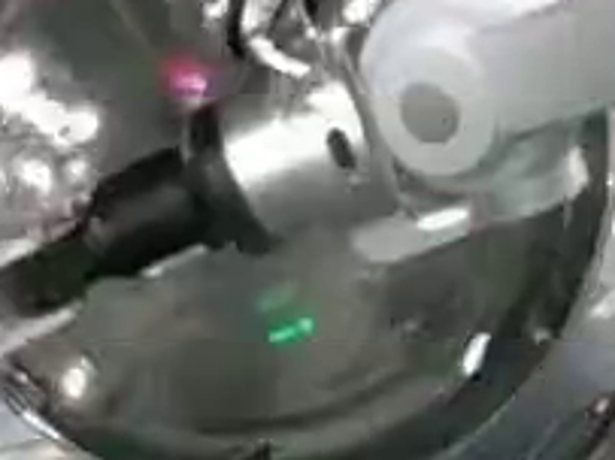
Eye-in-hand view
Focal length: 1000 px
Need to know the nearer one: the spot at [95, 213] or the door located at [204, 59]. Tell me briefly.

The spot at [95, 213] is closer.

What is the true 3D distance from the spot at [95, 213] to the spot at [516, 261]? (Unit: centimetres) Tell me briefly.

Estimated: 27.7 centimetres.

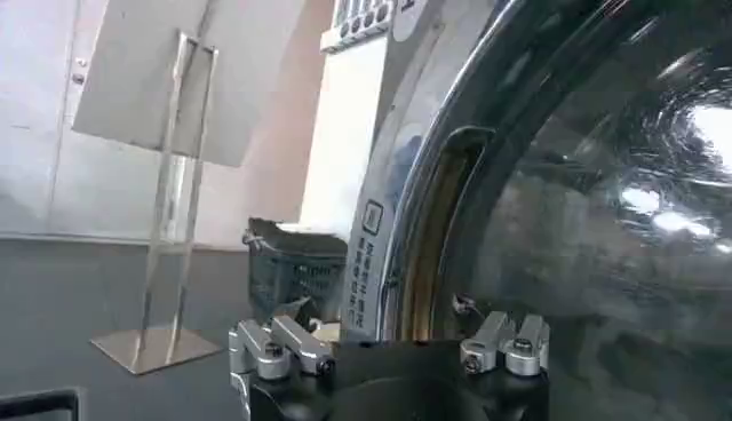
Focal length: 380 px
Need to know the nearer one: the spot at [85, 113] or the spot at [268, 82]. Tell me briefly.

The spot at [85, 113] is closer.

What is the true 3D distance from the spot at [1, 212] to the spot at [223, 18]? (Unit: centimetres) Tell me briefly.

Estimated: 233.4 centimetres.

